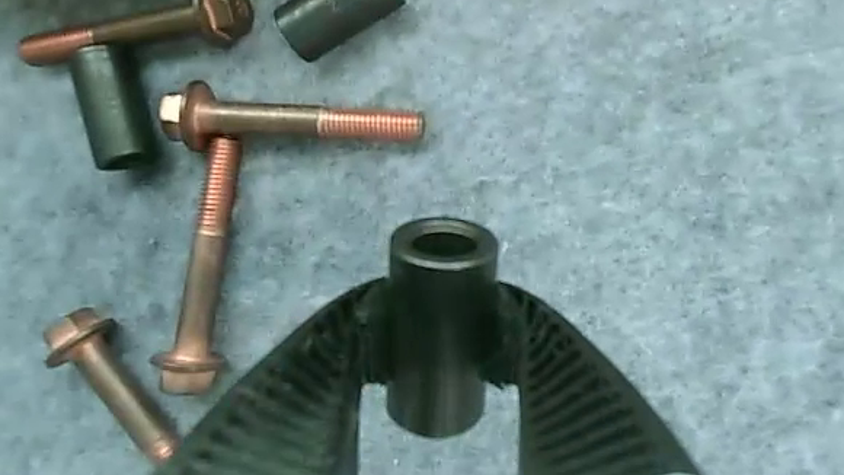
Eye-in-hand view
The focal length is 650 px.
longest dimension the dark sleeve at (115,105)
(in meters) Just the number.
0.037
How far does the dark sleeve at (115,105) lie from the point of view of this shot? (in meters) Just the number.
0.191
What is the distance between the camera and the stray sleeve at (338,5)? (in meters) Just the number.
0.183
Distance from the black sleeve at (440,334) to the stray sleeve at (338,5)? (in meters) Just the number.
0.111
